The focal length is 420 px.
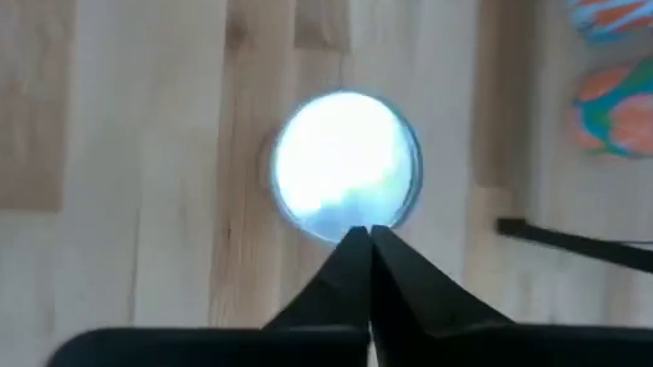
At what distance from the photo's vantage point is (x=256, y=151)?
0.874 feet

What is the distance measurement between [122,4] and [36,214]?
13.4cm

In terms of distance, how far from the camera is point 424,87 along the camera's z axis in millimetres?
291

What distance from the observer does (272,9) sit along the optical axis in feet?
0.875

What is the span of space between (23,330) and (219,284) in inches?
4.42

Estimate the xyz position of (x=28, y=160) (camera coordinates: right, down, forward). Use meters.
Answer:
(-0.173, -0.013, 0.238)

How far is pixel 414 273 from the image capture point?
0.077 m

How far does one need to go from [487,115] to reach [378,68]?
89 mm

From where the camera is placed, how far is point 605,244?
0.212 metres

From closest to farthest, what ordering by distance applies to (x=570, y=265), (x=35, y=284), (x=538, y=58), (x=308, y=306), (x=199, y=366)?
(x=199, y=366) → (x=308, y=306) → (x=35, y=284) → (x=538, y=58) → (x=570, y=265)

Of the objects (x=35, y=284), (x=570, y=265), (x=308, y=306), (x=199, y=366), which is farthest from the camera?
(x=570, y=265)

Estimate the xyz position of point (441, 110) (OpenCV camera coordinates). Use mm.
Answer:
(82, -52, 294)

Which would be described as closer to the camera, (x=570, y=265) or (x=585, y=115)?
(x=585, y=115)

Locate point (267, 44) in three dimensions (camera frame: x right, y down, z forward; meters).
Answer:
(-0.038, -0.090, 0.267)

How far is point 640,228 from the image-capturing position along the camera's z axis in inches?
11.01

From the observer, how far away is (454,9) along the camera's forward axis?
29.4cm

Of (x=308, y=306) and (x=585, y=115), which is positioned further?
(x=585, y=115)

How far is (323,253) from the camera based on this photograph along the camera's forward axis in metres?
0.277

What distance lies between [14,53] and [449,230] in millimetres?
295

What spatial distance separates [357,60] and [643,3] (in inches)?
6.49

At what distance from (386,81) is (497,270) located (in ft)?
0.525

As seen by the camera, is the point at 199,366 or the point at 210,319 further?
the point at 210,319

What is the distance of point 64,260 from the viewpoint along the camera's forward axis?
0.243 meters
